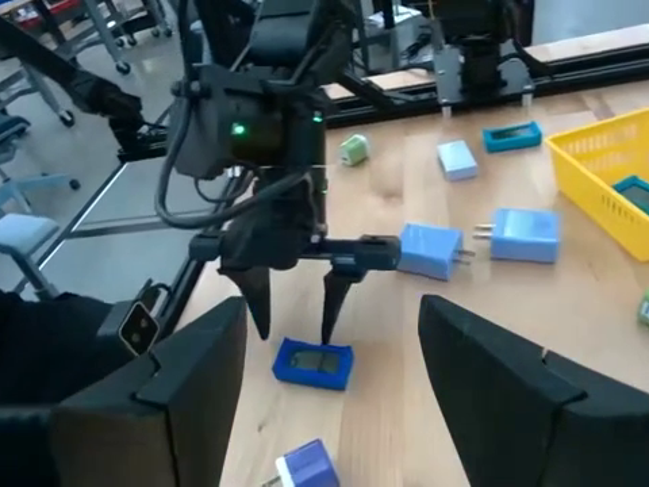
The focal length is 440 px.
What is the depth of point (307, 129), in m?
0.327
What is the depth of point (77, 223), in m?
2.529
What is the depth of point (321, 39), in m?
0.316
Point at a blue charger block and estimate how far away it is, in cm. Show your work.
Position in the image: (429, 242)
Edges: (426, 276), (433, 227)
Size in the image = √((433 − 426)² + (276 − 227)²) = 49 px
Physical size ≈ 5.0 cm
Depth = focal length × physical size ÷ size in the image = 440 × 5.0 ÷ 49 = 44.9 cm
